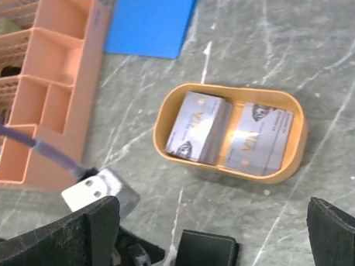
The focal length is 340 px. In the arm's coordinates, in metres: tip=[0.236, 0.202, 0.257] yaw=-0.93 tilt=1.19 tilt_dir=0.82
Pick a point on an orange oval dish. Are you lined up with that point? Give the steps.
Orange oval dish: pixel (297, 148)
Where the gripper would land, going straight down: (315, 241)
Error right in the image ≈ -0.005 m
Error up in the image ≈ 0.094 m
Image right, in the arm's axes = (cos(yaw), sin(yaw)) = (cos(-0.93), sin(-0.93)) = (0.598, -0.802)
Image up, in the arm's axes = (-sin(yaw), cos(yaw)) = (0.802, 0.598)
Move = error right × image right + error up × image up = -0.005 × (0.598, -0.802) + 0.094 × (0.802, 0.598) = (0.072, 0.060) m
Goal = tip + move = (0.236, 0.202) + (0.072, 0.060) = (0.308, 0.262) m
Distance to move = √(0.072² + 0.060²) = 0.094 m
Lined up (within 0.02 m)? 0.094 ≥ 0.02, so no
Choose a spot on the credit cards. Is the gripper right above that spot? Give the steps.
Credit cards: pixel (202, 124)
Where the gripper would land, going straight down: (315, 241)
Error right in the image ≈ -0.125 m
Error up in the image ≈ 0.145 m
Image right, in the arm's axes = (cos(yaw), sin(yaw)) = (cos(-0.93), sin(-0.93)) = (0.598, -0.802)
Image up, in the arm's axes = (-sin(yaw), cos(yaw)) = (0.802, 0.598)
Move = error right × image right + error up × image up = -0.125 × (0.598, -0.802) + 0.145 × (0.802, 0.598) = (0.042, 0.187) m
Goal = tip + move = (0.236, 0.202) + (0.042, 0.187) = (0.278, 0.389) m
Distance to move = √(0.042² + 0.187²) = 0.192 m
Lined up (within 0.02 m)? 0.192 ≥ 0.02, so no
